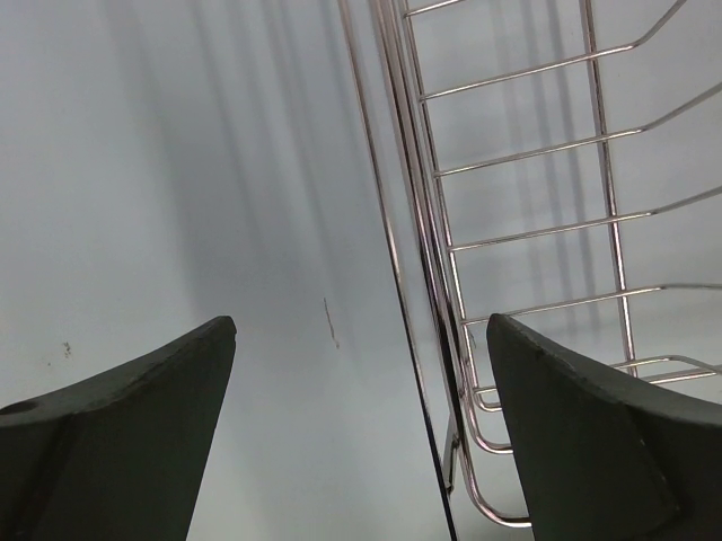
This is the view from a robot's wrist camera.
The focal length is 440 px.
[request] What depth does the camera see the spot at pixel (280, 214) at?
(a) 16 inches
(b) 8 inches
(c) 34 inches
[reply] b
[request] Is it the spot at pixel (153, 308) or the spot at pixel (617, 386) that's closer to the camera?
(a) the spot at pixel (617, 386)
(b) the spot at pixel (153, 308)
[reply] a
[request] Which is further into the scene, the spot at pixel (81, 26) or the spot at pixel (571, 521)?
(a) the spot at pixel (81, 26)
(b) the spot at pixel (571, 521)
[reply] a
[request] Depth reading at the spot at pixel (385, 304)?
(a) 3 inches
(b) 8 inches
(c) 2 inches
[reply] b
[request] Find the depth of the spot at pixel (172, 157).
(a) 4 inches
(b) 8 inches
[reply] b
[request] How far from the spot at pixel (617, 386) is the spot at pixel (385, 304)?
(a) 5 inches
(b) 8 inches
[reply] a
